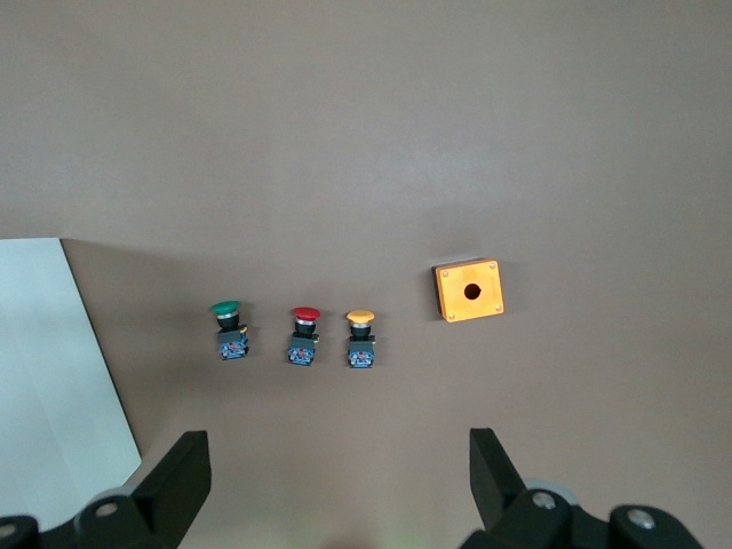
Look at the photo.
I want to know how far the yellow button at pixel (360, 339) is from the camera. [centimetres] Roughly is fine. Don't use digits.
sixty-three centimetres
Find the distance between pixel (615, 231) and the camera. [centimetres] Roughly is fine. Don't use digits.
sixty-four centimetres
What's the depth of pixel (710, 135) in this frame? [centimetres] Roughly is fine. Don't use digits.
sixty-three centimetres
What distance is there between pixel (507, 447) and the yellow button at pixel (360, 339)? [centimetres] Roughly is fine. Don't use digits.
twenty-nine centimetres
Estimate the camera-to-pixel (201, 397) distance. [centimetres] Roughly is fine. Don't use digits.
sixty-five centimetres
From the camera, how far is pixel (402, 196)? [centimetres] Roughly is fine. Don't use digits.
sixty-three centimetres
